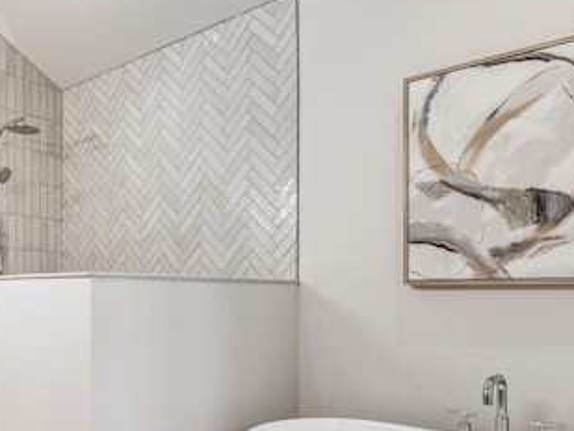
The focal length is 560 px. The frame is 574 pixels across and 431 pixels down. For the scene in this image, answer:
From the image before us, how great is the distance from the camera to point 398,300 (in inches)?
100

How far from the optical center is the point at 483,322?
2.36 m

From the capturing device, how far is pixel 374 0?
277cm

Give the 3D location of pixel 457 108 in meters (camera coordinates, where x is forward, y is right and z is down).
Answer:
(2.45, 0.66, -0.41)

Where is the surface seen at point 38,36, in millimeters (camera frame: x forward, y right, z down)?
(3680, -1669, -1192)

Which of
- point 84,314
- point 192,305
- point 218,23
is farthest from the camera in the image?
point 218,23

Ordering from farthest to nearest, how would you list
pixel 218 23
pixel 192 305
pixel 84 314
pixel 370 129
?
1. pixel 218 23
2. pixel 370 129
3. pixel 192 305
4. pixel 84 314

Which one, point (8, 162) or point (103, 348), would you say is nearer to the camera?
point (103, 348)

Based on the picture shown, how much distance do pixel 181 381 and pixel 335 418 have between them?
2.39ft

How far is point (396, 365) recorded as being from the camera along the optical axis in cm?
253

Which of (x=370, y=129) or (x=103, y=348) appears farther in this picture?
(x=370, y=129)

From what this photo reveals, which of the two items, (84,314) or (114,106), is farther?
(114,106)

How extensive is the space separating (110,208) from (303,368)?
1770 mm

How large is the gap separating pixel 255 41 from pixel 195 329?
1.66m

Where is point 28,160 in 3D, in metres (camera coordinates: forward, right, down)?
(3.82, -1.84, -0.39)

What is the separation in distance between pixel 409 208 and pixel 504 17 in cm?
80

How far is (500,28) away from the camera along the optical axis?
2.46 metres

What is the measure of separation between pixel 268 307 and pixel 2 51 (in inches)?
105

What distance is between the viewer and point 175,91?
11.2 ft

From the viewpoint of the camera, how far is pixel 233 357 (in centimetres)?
239

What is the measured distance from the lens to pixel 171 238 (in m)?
3.35

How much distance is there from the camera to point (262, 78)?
3071 millimetres

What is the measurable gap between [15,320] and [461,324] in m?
1.81
